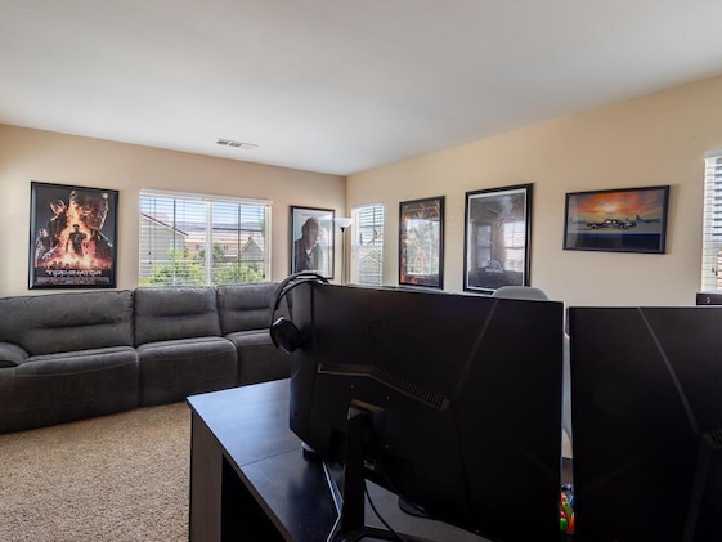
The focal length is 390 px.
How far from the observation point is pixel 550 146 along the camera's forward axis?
3.33 meters

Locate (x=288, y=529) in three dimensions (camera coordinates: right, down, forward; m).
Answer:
(-0.15, 0.52, 0.79)

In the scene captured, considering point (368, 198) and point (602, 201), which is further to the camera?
point (368, 198)

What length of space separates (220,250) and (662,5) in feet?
14.4

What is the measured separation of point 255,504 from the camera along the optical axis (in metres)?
1.26

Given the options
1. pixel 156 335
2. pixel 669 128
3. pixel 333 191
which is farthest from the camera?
pixel 333 191

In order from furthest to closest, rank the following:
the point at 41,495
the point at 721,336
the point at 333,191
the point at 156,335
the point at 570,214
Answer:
the point at 333,191, the point at 156,335, the point at 570,214, the point at 41,495, the point at 721,336

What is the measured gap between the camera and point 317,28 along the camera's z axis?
2.03 m

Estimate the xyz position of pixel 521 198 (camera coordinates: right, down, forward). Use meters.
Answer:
(1.44, -0.65, 3.53)

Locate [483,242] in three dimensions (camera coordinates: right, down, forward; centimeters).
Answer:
(120, -28, 389)

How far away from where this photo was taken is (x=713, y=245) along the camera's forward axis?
8.22 feet

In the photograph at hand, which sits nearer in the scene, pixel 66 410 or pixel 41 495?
pixel 41 495

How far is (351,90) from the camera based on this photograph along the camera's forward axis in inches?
109

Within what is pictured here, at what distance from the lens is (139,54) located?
227 cm

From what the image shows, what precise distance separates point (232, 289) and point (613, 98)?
13.0 ft

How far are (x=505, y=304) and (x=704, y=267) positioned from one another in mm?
2749

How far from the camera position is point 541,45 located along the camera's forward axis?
2.14 m

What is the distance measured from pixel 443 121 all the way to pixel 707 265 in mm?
2125

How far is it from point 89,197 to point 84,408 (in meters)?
2.07

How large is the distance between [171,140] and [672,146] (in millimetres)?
4293

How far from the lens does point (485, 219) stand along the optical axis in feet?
12.6

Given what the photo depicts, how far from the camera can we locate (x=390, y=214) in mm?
5020

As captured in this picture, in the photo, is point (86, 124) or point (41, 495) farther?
point (86, 124)
